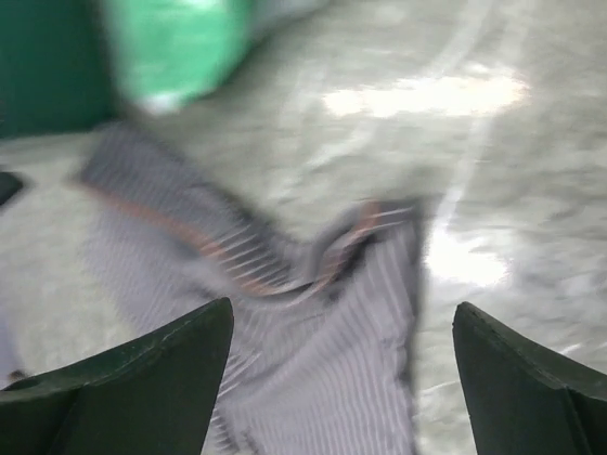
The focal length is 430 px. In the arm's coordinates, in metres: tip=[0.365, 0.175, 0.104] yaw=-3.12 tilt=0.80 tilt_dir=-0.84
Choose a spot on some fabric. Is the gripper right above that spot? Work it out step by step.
Fabric: pixel (314, 390)
Going straight down, the gripper lands at: (441, 251)
Offset right in the picture ≈ -0.088 m
Offset up in the picture ≈ -0.116 m
Picture right, in the arm's axes = (cos(yaw), sin(yaw)) = (cos(-3.12), sin(-3.12)) = (-1.000, -0.022)
Picture up, in the arm's axes = (-sin(yaw), cos(yaw)) = (0.022, -1.000)
Move = offset right × picture right + offset up × picture up = -0.088 × (-1.000, -0.022) + (-0.116) × (0.022, -1.000) = (0.085, 0.118) m
Goal = tip + move = (0.365, 0.175) + (0.085, 0.118) = (0.450, 0.293) m
Distance to move = √(0.085² + 0.118²) = 0.145 m
Lined up (within 0.02 m)? 0.145 ≥ 0.02, so no
